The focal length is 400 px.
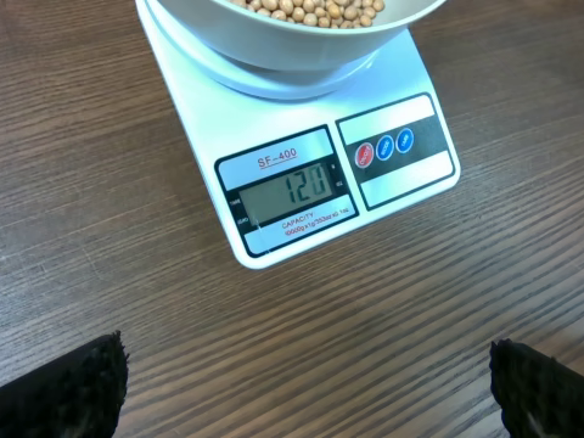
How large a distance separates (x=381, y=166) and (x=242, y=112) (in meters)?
0.085

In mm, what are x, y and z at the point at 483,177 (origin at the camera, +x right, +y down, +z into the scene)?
(133, -29, 264)

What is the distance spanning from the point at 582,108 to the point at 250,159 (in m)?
0.268

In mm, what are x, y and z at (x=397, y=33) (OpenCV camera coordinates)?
(43, -75, 157)

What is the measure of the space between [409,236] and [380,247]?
2.2cm

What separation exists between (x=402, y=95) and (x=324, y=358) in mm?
163

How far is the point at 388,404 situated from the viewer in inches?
8.98

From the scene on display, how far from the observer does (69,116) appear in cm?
21.9

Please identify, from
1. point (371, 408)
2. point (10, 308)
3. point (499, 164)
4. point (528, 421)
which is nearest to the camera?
point (528, 421)

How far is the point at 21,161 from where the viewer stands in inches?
8.30

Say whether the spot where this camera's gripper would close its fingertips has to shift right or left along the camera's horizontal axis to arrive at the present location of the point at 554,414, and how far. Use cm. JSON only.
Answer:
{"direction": "right", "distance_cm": 4.5}

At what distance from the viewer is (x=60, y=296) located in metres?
0.205

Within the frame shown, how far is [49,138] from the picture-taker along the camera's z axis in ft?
0.705

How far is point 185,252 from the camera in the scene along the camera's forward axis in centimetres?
21.9

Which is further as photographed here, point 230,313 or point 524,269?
point 524,269

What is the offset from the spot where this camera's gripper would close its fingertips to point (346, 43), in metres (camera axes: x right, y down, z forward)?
(0.016, -0.103, 0.058)

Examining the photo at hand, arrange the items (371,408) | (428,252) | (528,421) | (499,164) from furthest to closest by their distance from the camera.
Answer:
(499,164) → (428,252) → (371,408) → (528,421)

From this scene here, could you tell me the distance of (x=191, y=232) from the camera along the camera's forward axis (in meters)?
0.221

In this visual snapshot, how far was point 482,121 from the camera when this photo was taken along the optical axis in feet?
0.891

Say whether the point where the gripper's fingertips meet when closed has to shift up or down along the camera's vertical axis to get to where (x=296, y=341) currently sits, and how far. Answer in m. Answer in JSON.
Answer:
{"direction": "down", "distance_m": 0.035}

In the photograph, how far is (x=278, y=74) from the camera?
199mm

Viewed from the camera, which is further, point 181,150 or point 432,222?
point 432,222

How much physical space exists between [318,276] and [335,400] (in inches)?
2.79

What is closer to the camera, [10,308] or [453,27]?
[10,308]

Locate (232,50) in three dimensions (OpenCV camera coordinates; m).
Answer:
(-0.025, -0.072, 0.171)

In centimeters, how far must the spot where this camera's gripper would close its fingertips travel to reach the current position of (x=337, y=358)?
14.1

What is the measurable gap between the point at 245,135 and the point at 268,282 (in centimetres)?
8.2
